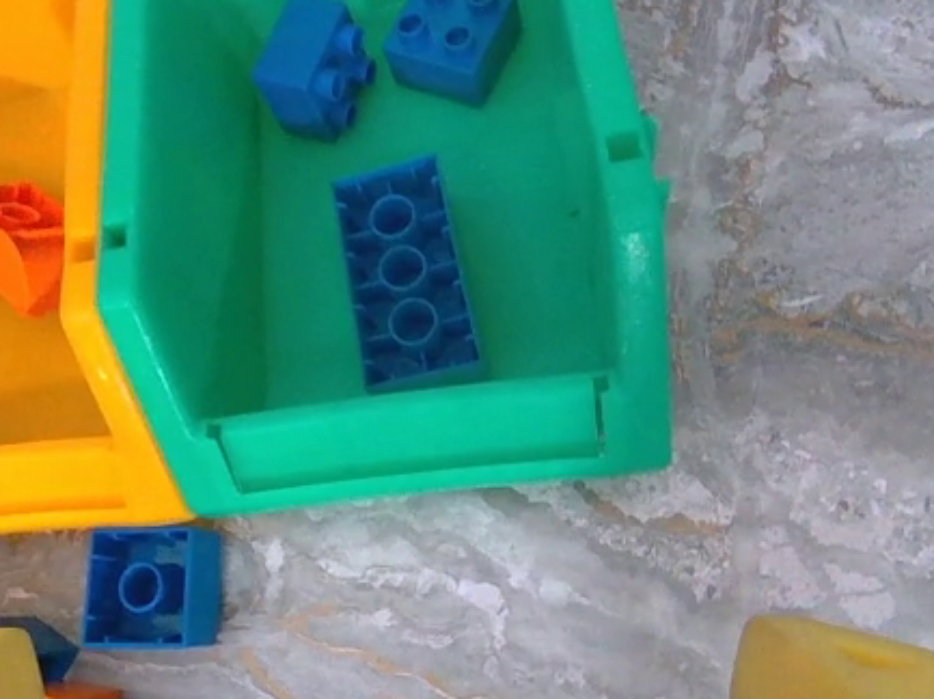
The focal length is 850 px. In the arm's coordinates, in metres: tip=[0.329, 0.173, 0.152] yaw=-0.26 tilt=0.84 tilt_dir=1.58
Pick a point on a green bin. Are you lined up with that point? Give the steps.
Green bin: at (617, 195)
Going straight down, the gripper lands at: (538, 658)
Offset right in the picture ≈ 0.032 m
Offset up in the picture ≈ 0.084 m
Picture right, in the arm's axes = (cos(yaw), sin(yaw)) = (cos(-0.26), sin(-0.26)) = (0.966, -0.257)
Picture up, in the arm's axes = (-sin(yaw), cos(yaw)) = (0.257, 0.966)
Move = offset right × picture right + offset up × picture up = 0.032 × (0.966, -0.257) + 0.084 × (0.257, 0.966) = (0.053, 0.073) m
Target = tip + move = (0.329, 0.173) + (0.053, 0.073) = (0.382, 0.246) m
Distance to move = √(0.053² + 0.073²) = 0.090 m
Lined up (within 0.02 m)? 0.090 ≥ 0.02, so no
